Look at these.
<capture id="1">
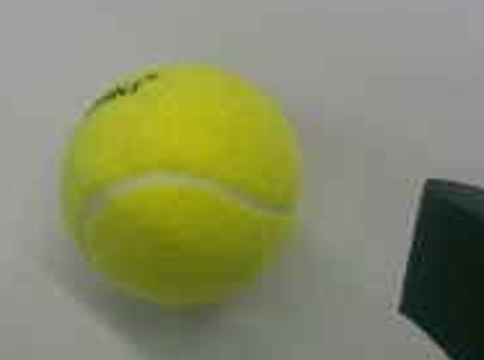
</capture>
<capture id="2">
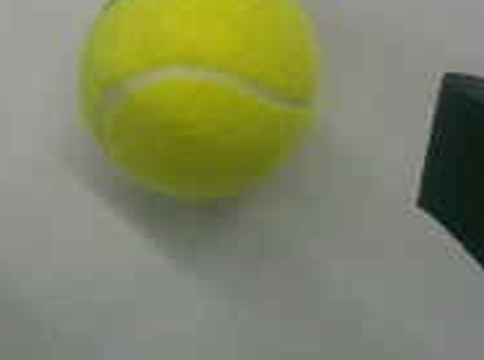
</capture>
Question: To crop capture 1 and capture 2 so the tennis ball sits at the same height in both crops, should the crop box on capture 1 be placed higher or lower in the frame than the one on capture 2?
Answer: lower

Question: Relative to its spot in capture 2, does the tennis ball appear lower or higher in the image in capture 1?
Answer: lower

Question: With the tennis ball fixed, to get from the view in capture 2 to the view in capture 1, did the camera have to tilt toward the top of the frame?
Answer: yes

